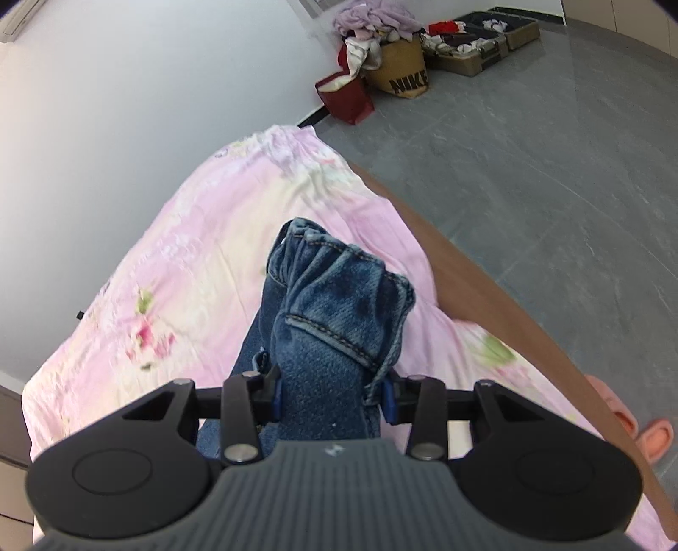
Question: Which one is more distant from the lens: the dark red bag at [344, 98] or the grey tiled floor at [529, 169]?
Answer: the dark red bag

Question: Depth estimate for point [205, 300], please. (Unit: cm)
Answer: 48.8 cm

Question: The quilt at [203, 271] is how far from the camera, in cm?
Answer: 52.5 cm

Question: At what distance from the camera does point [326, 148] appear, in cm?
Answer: 59.0 cm

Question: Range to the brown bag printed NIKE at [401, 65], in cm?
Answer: 145.6 cm

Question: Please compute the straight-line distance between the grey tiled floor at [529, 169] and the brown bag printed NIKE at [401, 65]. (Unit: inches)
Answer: 39.0 in

